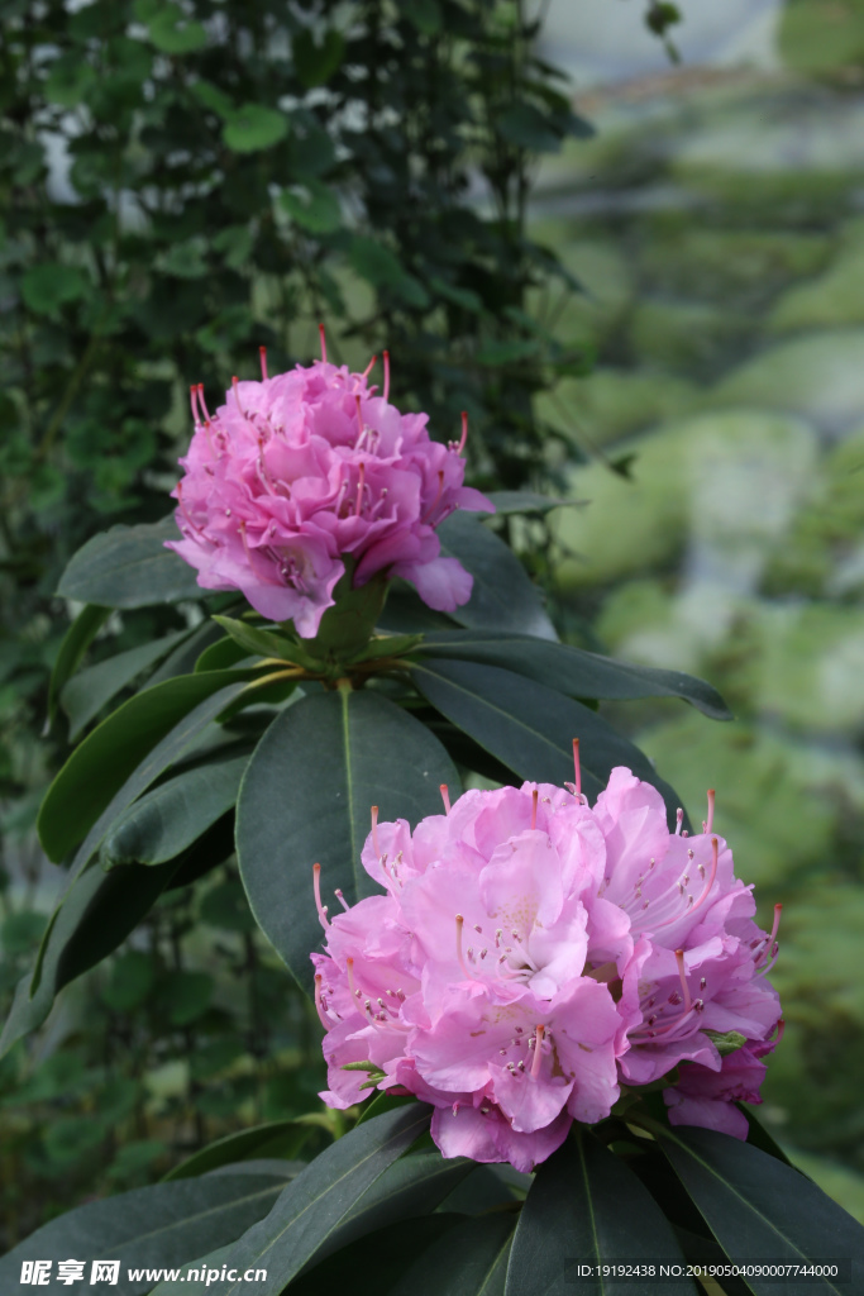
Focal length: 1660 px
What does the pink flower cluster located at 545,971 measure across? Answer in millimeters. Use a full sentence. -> The true width of the pink flower cluster located at 545,971 is 134 millimeters.
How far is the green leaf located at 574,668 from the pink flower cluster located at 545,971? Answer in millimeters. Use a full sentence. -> Measured in 3D, the distance from the green leaf located at 574,668 to the pink flower cluster located at 545,971 is 192 millimeters.
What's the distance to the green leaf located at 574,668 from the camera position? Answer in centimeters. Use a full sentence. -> The green leaf located at 574,668 has a depth from the camera of 64.7 centimeters.
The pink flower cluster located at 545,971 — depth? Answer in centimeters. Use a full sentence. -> The z-distance from the camera to the pink flower cluster located at 545,971 is 47.6 centimeters.
